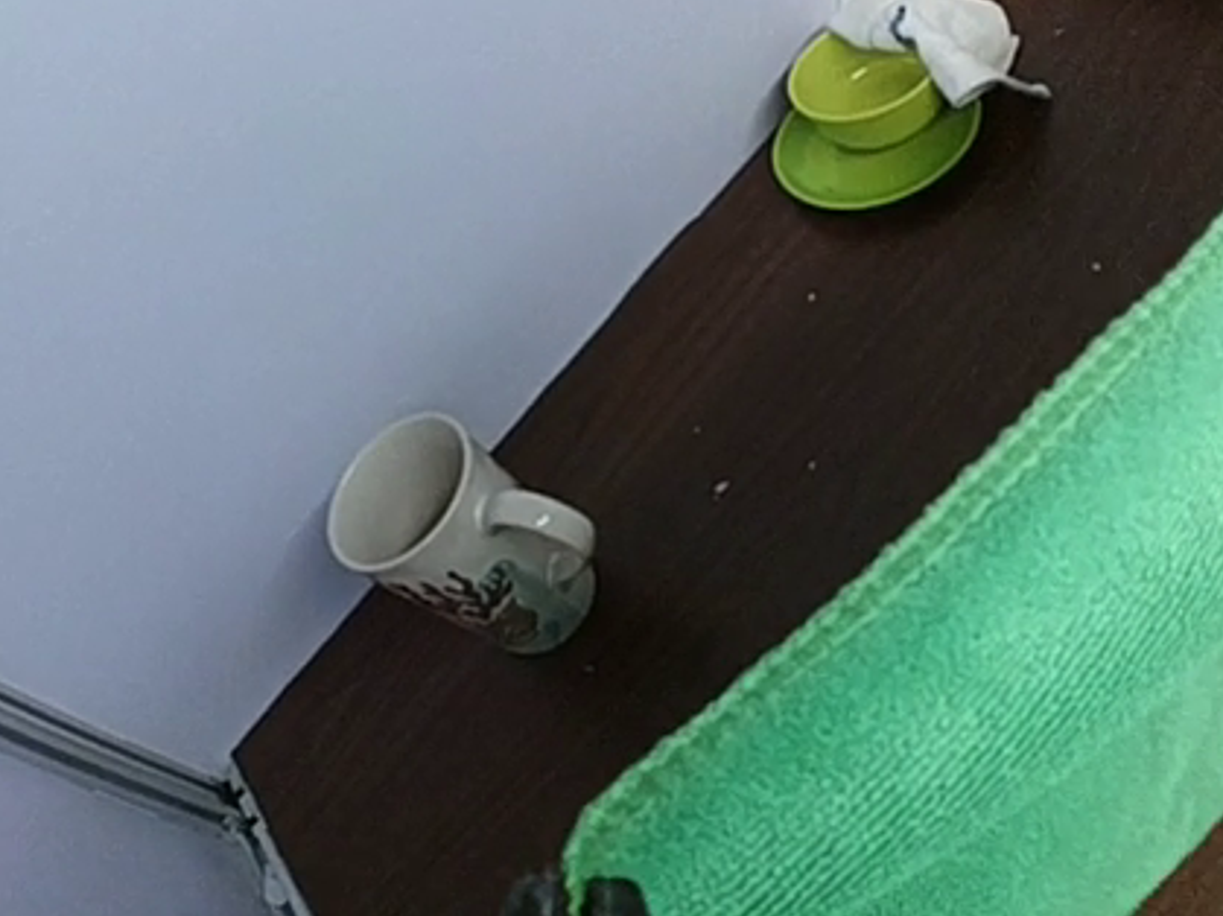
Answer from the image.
In the picture, would the green towel at (x=862, y=829) be moved right or left to get to the patterned mug?
(a) right
(b) left
b
Moving the patterned mug so it sits at the green towel at (x=862, y=829): farther from the camera, or closer to the camera?
(a) closer
(b) farther
a
Is the patterned mug skinnier than 4.4 centimetres?
(a) Yes
(b) No
b
